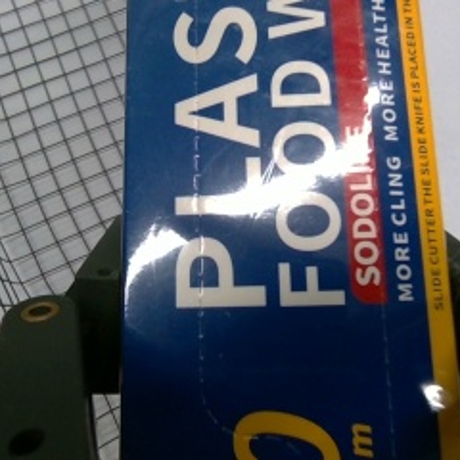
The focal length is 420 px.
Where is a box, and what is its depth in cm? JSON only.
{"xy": [290, 349], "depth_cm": 7.0}
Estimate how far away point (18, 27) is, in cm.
25.5
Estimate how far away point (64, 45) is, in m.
0.26
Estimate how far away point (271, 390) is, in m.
0.07
